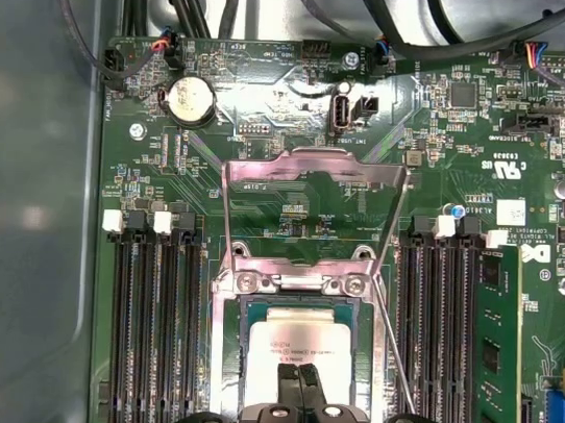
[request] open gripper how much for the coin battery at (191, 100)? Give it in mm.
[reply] Approximately 21mm.
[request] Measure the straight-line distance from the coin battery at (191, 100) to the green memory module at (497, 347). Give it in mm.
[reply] Approximately 161mm.
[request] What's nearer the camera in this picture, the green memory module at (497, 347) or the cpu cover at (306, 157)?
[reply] The cpu cover.
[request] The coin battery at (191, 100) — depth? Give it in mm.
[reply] Approximately 179mm.
